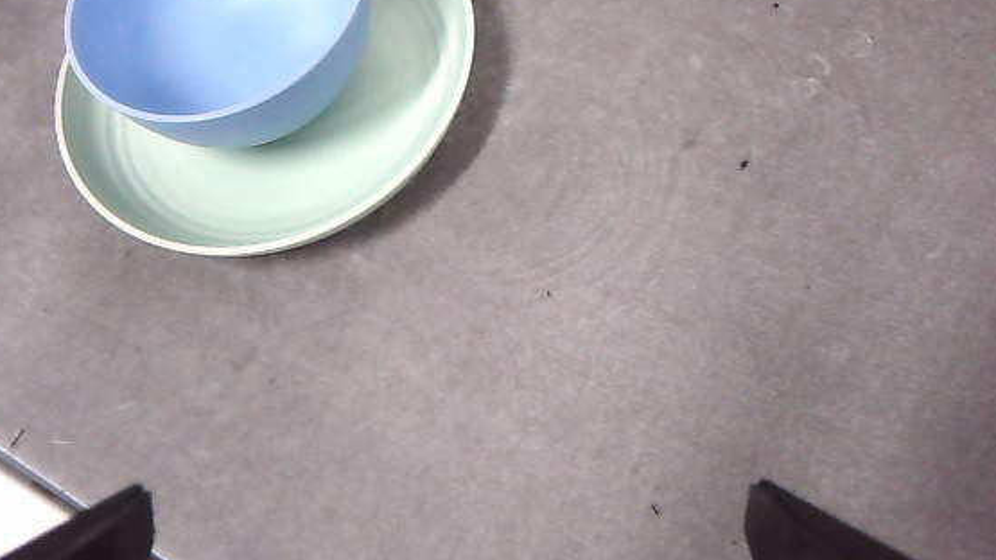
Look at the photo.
<question>To point the jaws dead-on at the blue bowl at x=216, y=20, how much should they move horizontally and vertically in the end effector's frame?</question>
<answer>left: 116 millimetres; up: 63 millimetres</answer>
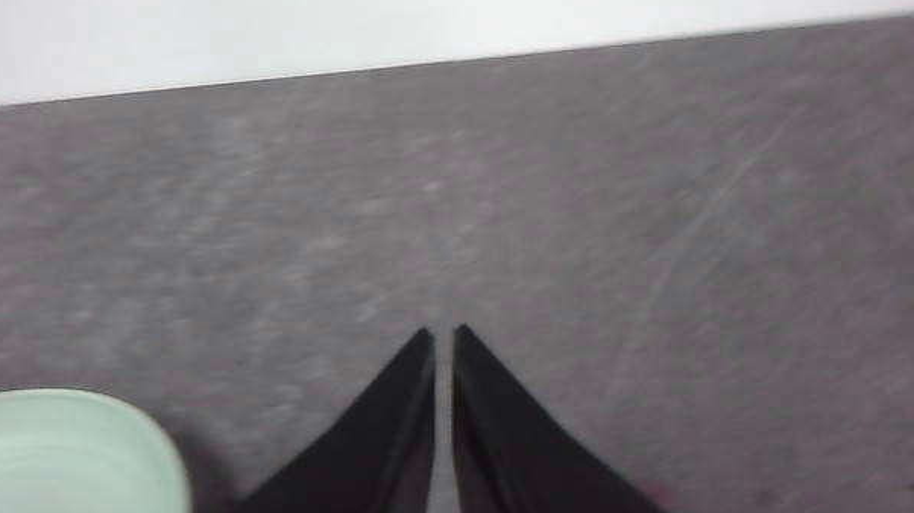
<question>To point the jaws dead-on at the green plate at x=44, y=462, how much should they move horizontally and vertically in the end effector's frame?</question>
<answer>left: 166 millimetres; down: 140 millimetres</answer>
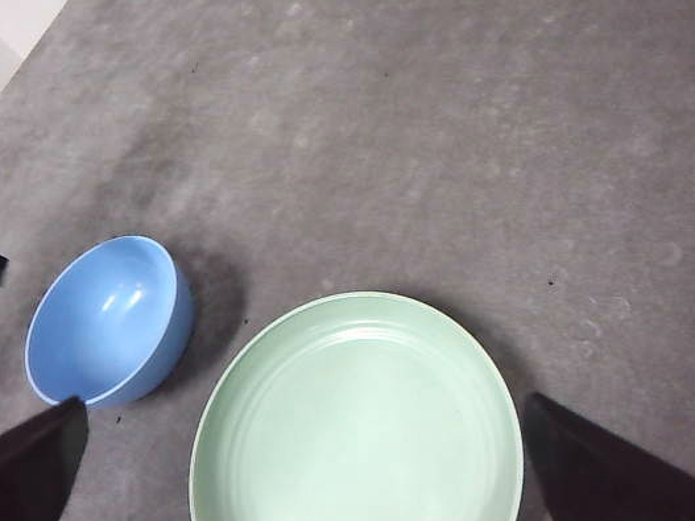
<question>To point the jaws dead-on at the green plate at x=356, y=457, how much should they move horizontally and vertically in the end effector's frame?</question>
<answer>right: 31 millimetres; down: 160 millimetres</answer>
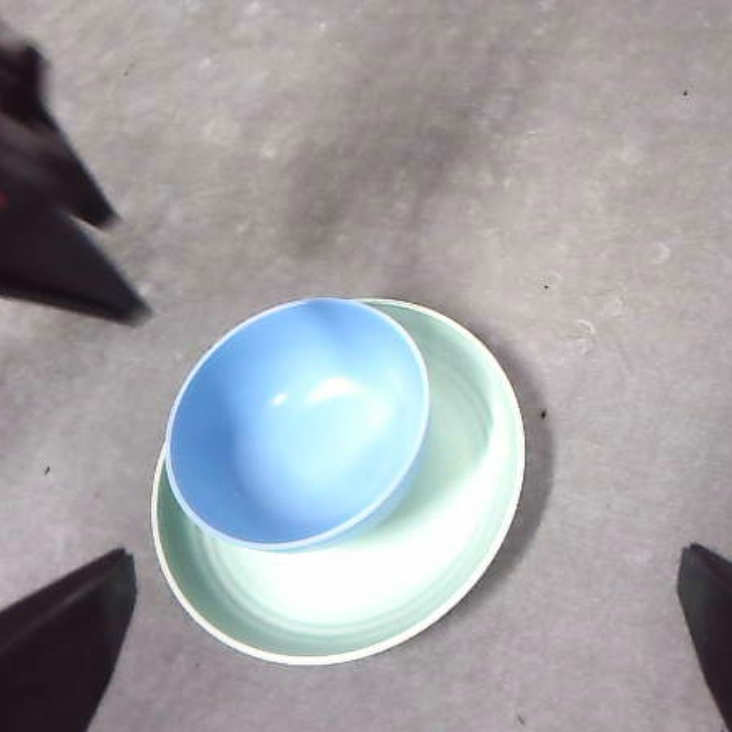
<question>To point the jaws dead-on at the green plate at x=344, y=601, how much should they move horizontally and vertically in the end effector's frame?</question>
<answer>left: 31 millimetres; down: 159 millimetres</answer>
